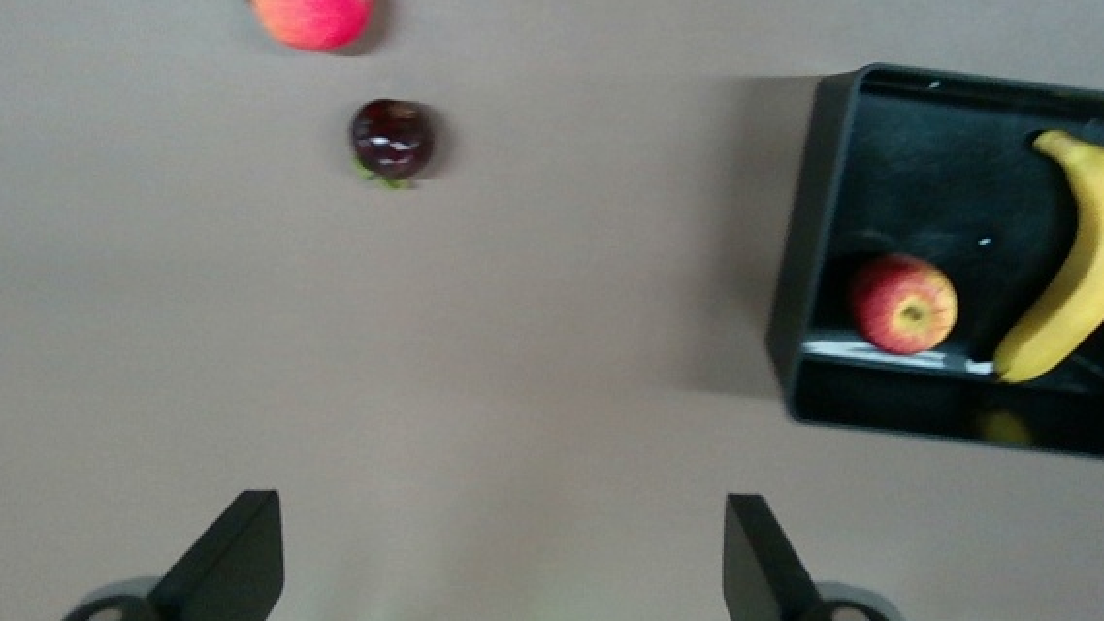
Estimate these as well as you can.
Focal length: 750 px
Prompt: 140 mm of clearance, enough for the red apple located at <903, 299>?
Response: Yep

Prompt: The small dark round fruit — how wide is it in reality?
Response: 57 mm

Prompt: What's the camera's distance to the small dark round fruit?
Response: 525 mm

